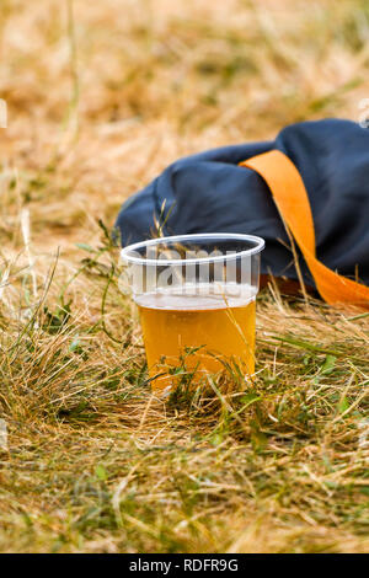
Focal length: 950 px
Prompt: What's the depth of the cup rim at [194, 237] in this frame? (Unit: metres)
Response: 0.575 m

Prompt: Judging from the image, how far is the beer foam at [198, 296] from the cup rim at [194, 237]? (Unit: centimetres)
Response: 5.9 cm

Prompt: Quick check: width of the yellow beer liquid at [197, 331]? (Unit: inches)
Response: 2.4 in

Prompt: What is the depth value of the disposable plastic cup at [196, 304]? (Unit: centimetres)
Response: 52.0 cm

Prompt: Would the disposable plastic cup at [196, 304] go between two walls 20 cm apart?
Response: Yes

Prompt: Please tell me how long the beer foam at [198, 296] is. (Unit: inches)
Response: 2.7 in

